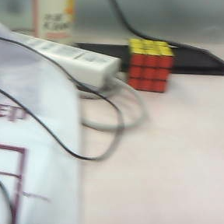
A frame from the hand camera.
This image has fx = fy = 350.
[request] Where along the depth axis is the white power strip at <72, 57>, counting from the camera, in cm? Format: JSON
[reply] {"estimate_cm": 47.4}
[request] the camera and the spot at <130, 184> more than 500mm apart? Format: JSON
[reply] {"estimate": false}
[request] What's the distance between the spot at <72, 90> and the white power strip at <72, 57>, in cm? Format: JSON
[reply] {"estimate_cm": 7.5}
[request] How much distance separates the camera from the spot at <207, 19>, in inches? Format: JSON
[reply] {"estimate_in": 27.8}
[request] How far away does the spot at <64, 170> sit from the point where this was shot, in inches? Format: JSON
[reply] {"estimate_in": 12.8}
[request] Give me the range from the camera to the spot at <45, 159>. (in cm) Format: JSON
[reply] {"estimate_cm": 32.0}
